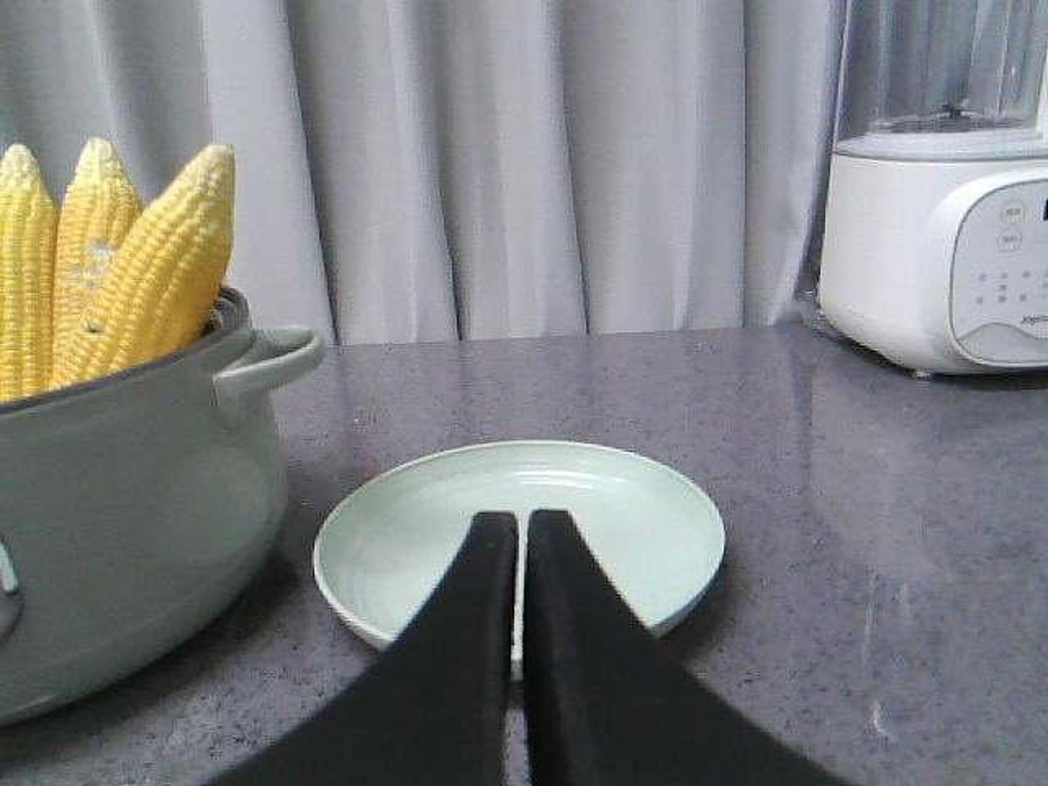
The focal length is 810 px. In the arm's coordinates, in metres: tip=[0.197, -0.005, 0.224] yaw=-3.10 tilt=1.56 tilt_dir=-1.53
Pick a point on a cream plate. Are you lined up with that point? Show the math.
Cream plate: pixel (387, 544)
Going straight down, the gripper lands: below the picture
Gap right in the picture ≈ -0.078 m
Gap up in the picture ≈ 0.256 m
Picture right, in the arm's axes = (cos(yaw), sin(yaw)) = (cos(-3.10), sin(-3.10)) = (-0.999, -0.042)
Picture up, in the arm's axes = (-sin(yaw), cos(yaw)) = (0.042, -0.999)
Move = gap right * picture right + gap up * picture up = -0.078 * (-0.999, -0.042) + 0.256 * (0.042, -0.999) = (0.089, -0.252) m
Goal = tip + move = (0.197, -0.005) + (0.089, -0.252) = (0.286, -0.257) m
Length of the move = sqrt(0.089^2 + (-0.252)^2) = 0.267 m
Lined up (within 0.02 m)? 0.267 >= 0.02, so no
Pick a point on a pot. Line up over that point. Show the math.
Pot: pixel (143, 482)
Going straight down, the gripper lands: below the picture
Gap right in the picture ≈ -0.152 m
Gap up in the picture ≈ 0.177 m
Picture right, in the arm's axes = (cos(yaw), sin(yaw)) = (cos(-3.10), sin(-3.10)) = (-0.999, -0.042)
Picture up, in the arm's axes = (-sin(yaw), cos(yaw)) = (0.042, -0.999)
Move = gap right * picture right + gap up * picture up = -0.152 * (-0.999, -0.042) + 0.177 * (0.042, -0.999) = (0.159, -0.170) m
Goal = tip + move = (0.197, -0.005) + (0.159, -0.170) = (0.356, -0.175) m
Length of the move = sqrt(0.159^2 + (-0.170)^2) = 0.233 m
Already lined up (within 0.02 m)? 0.233 >= 0.02, so no
